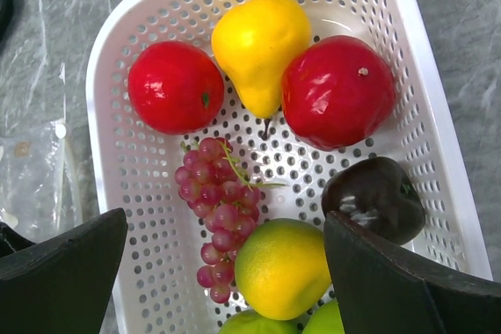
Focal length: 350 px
**Question:** Horizontal direction for moving the yellow fruit at pixel x=283, y=278 to the white perforated basket at pixel x=170, y=322? (left/right)
**Answer:** left

**Question:** Quick check: is the toy fruit at pixel x=176, y=84 too wide for fingers that open to 130 millimeters?
**Answer:** No

**Question:** Please state how far the toy fruit at pixel x=176, y=84 has to travel left/right, up/down and forward/back, in directions relative to the camera, to get to the yellow fruit at pixel x=283, y=278. (in millimeters) No need to be exact.
**Answer:** 77 to the right, 136 down, 38 back

